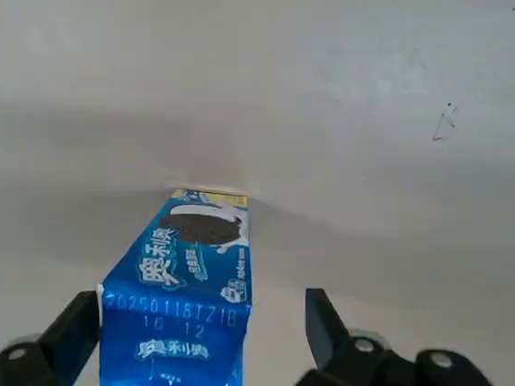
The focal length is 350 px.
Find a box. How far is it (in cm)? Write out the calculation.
Location: (175, 297)
Endpoints: (99, 287), (251, 287)
Apparent size = 251 − 99 = 152 px
Physical size ≈ 6.3 cm
Depth = focal length × physical size / apparent size = 350 × 6.3 / 152 = 14.5 cm
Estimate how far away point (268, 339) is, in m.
0.330
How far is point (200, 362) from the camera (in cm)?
14.1
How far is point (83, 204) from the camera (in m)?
0.308
